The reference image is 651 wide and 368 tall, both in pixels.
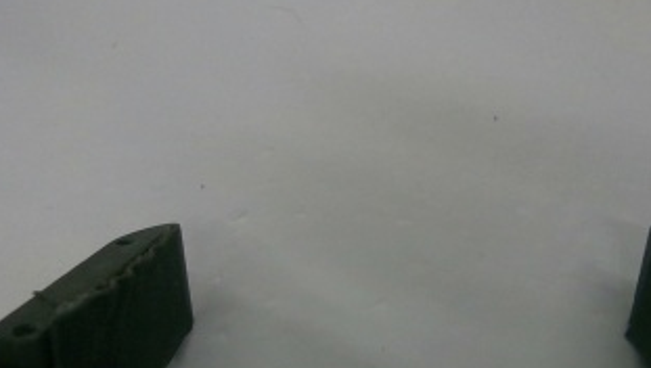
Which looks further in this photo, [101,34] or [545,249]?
[101,34]

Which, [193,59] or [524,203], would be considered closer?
[524,203]

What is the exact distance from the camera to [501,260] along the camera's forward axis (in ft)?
0.332

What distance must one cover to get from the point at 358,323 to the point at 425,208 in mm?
32

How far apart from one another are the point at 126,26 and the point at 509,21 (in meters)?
0.115

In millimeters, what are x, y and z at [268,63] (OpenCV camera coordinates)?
(-16, -34, 133)

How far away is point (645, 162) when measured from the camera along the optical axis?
0.357 ft

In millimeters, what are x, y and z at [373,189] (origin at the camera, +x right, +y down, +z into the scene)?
(12, 1, 112)

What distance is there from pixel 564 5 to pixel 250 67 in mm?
96

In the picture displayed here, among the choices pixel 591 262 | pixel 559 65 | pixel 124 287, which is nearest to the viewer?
pixel 124 287

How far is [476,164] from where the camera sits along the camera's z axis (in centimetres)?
11.3

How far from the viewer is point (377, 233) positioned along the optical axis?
106 mm

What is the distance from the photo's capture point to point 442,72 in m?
0.126

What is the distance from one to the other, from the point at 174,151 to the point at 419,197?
2.52 inches

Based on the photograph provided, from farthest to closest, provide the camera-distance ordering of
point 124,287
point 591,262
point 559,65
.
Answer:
point 559,65
point 591,262
point 124,287

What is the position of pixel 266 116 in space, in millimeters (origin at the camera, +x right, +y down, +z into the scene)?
(-15, -18, 125)

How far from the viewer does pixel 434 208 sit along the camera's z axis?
0.354ft

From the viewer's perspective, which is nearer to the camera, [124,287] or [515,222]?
[124,287]

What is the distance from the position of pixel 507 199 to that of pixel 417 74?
44mm

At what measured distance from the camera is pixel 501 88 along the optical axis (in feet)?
0.402

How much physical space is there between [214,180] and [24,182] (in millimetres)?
48

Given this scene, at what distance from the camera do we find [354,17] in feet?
0.453

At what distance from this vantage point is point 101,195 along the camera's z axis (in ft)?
0.385
